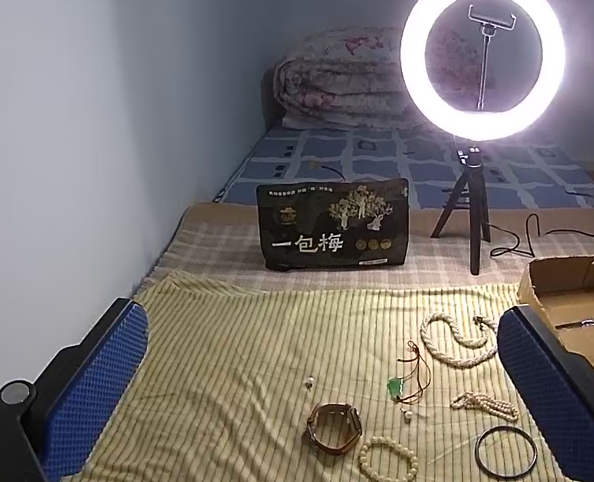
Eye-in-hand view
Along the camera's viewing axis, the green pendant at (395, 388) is 0.47 m out.
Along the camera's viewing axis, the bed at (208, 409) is 0.46 m out.
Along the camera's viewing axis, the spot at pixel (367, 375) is 0.50 m out.
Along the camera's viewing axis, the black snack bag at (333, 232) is 0.67 m out.
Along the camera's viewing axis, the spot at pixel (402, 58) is 0.53 m out.
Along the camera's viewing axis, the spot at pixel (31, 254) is 0.43 m out.
